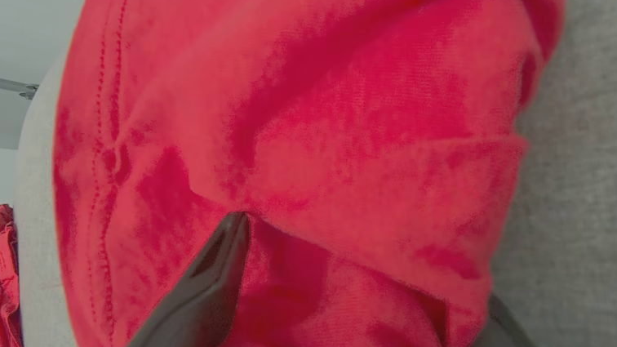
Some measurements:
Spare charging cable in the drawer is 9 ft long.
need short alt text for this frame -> Close-up wrist-camera view of folded red fabric over a grey woven surface, with dark gripper fingers at the bottom.
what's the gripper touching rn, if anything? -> the red fabric
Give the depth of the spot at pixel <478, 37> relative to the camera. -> About 7.7 centimetres.
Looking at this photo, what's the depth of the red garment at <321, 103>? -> About 9.1 centimetres.
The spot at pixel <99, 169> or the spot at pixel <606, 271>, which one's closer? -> The spot at pixel <606, 271>.
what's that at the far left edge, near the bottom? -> It's a bit of crumpled red fabric, mostly cut off by the frame.
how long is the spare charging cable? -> 9 ft
